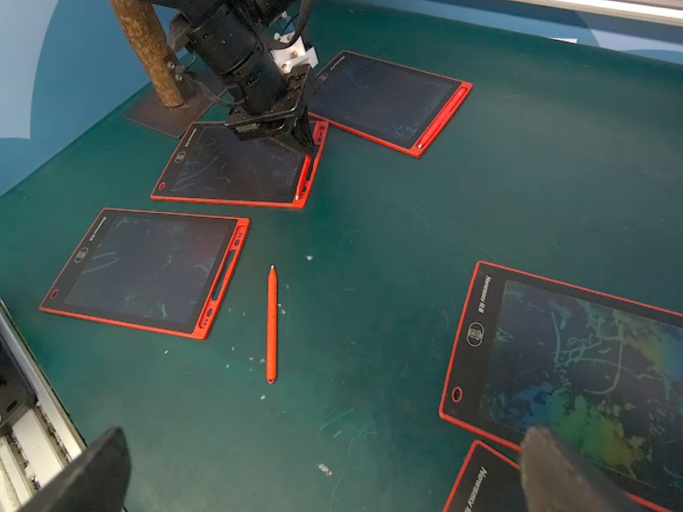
How much further along its pointing direction must the tool tip go to reach the level of the stylus near x=273, y=279? In m, please. Reply in plain English. Answer: In the pointing direction, the distance still to close between the jaws and the stylus near x=273, y=279 is 0.301 m.
How far must the arm move sideways so the gripper is aligned with the stylus near x=273, y=279? In m, please. Reply in plain English. Answer: The left/right displacement of the stylus near x=273, y=279 relative to the tool tip is 0.049 m to the left.
